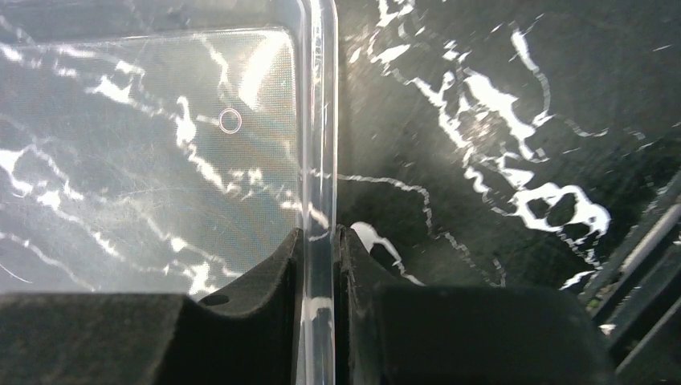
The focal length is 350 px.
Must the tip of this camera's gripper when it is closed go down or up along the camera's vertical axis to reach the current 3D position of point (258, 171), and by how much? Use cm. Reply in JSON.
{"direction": "up", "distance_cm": 2.9}

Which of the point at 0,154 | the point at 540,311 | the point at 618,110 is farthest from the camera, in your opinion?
the point at 0,154

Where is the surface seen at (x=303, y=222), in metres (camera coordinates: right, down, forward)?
(-0.018, 0.013, 0.166)

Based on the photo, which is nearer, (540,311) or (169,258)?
(540,311)

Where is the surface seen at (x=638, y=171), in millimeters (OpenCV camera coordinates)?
(132, -11, 153)

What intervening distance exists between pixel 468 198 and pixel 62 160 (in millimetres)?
198

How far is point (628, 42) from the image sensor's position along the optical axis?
0.146 metres

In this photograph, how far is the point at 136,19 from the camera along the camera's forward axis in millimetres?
158

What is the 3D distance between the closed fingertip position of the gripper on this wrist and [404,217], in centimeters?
4.1

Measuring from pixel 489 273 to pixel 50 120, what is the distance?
224mm

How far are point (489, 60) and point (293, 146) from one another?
0.310 feet

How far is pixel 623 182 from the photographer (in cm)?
15.4

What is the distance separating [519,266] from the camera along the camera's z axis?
163 millimetres

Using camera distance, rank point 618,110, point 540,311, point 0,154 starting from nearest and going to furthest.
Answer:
point 540,311 → point 618,110 → point 0,154

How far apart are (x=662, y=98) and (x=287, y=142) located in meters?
0.164

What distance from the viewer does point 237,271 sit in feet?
0.566

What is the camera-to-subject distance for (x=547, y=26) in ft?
0.484

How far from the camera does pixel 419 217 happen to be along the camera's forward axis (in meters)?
0.163

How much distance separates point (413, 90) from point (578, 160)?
0.080 metres

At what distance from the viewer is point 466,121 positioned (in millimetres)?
155

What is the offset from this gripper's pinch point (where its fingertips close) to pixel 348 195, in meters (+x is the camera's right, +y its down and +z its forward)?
(0.012, -0.018, 0.014)

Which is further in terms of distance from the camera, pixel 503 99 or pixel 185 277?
pixel 185 277

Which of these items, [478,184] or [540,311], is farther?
[478,184]

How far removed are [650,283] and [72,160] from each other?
0.285 m

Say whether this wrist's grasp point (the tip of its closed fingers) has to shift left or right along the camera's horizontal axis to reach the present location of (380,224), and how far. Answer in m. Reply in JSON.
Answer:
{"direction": "right", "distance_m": 0.027}

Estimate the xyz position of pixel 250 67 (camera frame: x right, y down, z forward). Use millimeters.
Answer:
(-41, -58, 158)

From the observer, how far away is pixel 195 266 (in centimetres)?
17.4
